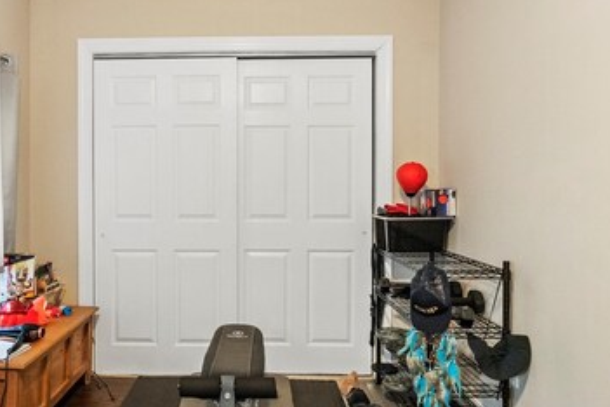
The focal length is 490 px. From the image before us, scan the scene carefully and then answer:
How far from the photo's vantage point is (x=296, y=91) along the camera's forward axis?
3.30 metres

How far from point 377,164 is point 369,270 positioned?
2.34 ft

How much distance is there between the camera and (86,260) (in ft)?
10.2

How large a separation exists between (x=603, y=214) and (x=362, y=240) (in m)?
1.70

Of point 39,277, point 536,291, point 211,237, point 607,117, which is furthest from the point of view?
point 211,237

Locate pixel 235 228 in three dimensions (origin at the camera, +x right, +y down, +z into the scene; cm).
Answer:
(-49, 17, 326)

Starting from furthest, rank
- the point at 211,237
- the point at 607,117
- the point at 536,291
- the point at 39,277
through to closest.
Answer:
the point at 211,237 > the point at 39,277 > the point at 536,291 > the point at 607,117

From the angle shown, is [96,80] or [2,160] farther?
[96,80]

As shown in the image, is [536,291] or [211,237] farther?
[211,237]

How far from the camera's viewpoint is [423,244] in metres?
3.05

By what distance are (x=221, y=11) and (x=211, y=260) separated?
5.45ft

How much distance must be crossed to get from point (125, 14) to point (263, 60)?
0.96m

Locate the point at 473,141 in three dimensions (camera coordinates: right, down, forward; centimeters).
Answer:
(89, -34, 282)

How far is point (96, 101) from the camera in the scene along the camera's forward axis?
10.3 ft

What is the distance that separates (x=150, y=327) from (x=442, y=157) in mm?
2233

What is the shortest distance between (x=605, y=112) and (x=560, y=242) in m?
0.52

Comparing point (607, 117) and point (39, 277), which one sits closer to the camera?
point (607, 117)

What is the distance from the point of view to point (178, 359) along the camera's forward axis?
3248 mm

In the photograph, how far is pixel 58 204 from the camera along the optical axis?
309 cm

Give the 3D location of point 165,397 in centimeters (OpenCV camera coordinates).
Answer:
(-85, 117, 287)

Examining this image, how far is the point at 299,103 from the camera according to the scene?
3.31 meters

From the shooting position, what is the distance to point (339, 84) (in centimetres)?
335

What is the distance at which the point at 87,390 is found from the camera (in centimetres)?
291
